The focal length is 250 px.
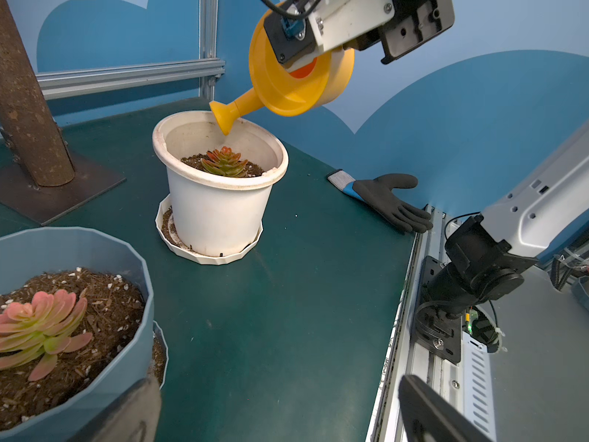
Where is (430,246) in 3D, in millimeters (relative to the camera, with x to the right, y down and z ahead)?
(283, 54, 536)

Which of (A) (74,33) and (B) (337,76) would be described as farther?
(A) (74,33)

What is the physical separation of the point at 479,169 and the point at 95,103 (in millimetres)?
840

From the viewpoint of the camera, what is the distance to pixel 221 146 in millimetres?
378

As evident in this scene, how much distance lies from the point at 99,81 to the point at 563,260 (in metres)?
1.057

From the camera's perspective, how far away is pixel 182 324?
0.910 feet

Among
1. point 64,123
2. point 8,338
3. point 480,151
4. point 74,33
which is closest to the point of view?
point 8,338

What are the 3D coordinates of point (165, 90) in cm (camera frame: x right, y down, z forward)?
(-33.1, -30.9, 63.7)

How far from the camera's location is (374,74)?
1.899 ft

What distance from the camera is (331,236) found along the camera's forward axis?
467 mm

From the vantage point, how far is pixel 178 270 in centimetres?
32.5

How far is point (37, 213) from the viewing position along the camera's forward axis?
31.8cm

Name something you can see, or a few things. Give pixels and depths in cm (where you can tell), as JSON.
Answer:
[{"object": "pink succulent", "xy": [30, 325], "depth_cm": 15.1}, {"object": "green-red succulent", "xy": [225, 162], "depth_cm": 31.8}, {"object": "white pot", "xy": [218, 207], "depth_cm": 28.8}, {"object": "blue pot", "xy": [84, 260], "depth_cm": 20.2}, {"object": "black glove", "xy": [390, 198], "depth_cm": 56.2}, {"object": "yellow watering can", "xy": [298, 76]}]

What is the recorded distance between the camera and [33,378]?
0.462ft

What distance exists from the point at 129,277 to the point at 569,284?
0.858 metres

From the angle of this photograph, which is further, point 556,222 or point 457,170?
point 457,170

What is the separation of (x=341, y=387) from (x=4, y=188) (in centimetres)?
52.2

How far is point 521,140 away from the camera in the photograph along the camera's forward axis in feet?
1.774
